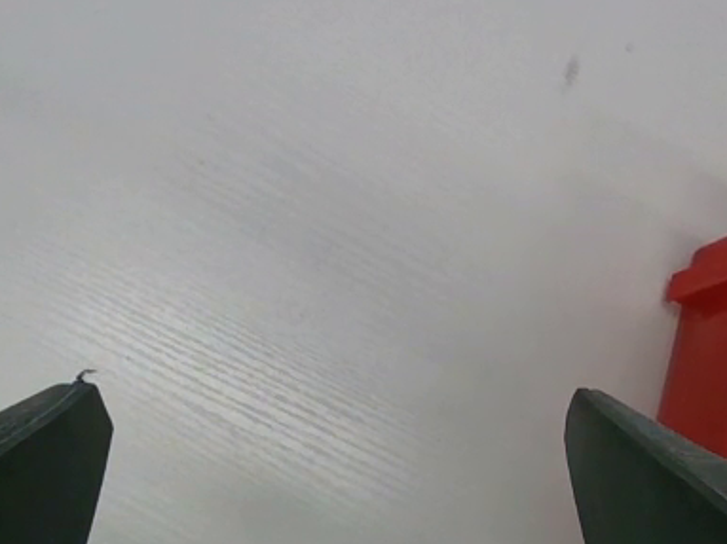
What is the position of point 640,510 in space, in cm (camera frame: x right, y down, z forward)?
(3.7, 3.2, 10.7)

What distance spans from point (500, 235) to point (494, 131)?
5.0 cm

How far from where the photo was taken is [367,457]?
0.333m

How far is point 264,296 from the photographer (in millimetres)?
340

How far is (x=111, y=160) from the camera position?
0.341m

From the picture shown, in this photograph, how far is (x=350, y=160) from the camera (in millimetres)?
363

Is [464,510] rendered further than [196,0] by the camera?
No

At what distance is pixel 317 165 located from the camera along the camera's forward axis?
1.178 ft

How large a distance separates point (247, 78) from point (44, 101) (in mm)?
85

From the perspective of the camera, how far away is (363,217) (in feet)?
1.173

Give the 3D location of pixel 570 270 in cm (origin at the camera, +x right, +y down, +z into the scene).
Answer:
(9.3, -0.1, 37.2)

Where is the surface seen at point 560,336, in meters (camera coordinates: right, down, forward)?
(0.087, 0.029, 0.364)

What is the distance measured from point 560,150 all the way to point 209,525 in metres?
0.228

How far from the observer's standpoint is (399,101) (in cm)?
37.4

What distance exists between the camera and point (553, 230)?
37.5 centimetres

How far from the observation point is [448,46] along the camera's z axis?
38.6 cm

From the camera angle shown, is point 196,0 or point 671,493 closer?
point 671,493

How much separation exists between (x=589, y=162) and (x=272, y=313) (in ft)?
0.543

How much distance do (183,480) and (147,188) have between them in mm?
120

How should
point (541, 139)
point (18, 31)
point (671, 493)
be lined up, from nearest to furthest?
point (671, 493), point (18, 31), point (541, 139)

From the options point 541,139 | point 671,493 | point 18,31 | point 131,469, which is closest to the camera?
point 671,493

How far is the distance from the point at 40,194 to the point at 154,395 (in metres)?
0.093
